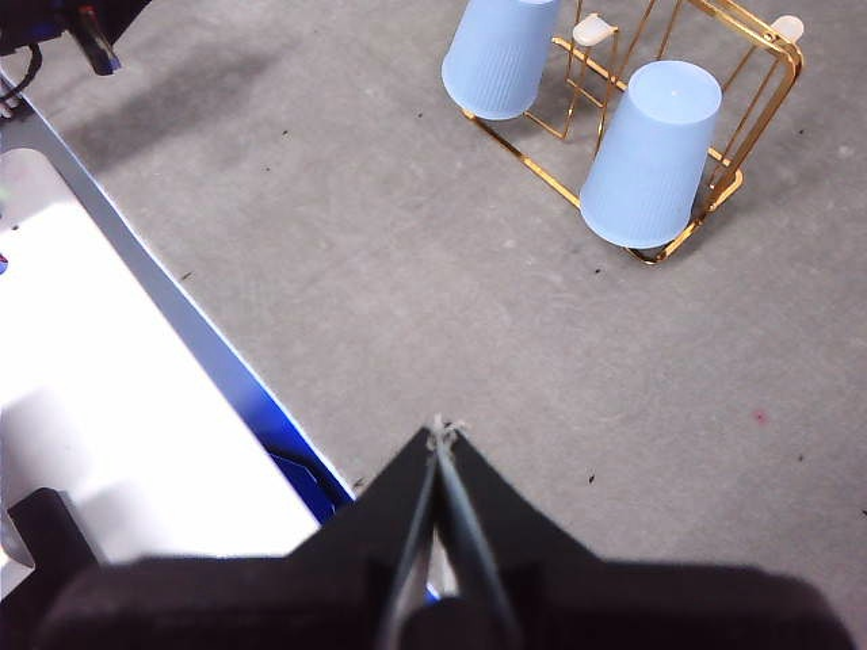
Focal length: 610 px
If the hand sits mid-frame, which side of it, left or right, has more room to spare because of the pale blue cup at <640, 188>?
left

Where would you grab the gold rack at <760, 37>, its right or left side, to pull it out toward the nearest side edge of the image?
right

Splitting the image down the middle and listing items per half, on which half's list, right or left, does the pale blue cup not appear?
left

